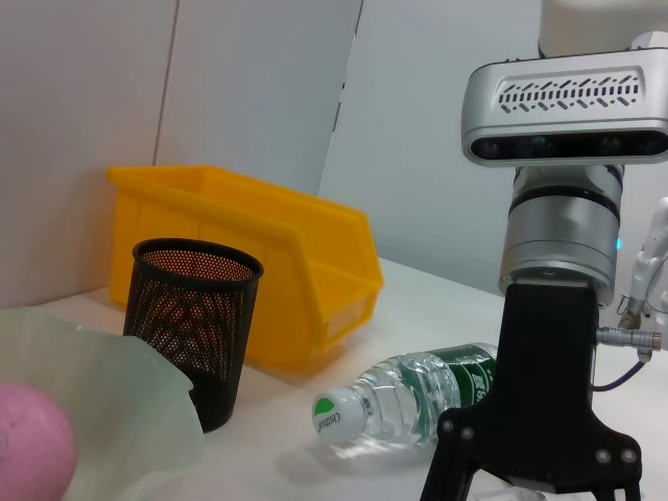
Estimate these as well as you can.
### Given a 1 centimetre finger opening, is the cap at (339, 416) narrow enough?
nope

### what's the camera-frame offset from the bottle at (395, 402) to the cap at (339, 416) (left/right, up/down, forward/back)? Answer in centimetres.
left: 3.6, then down: 0.4, then back: 2.2

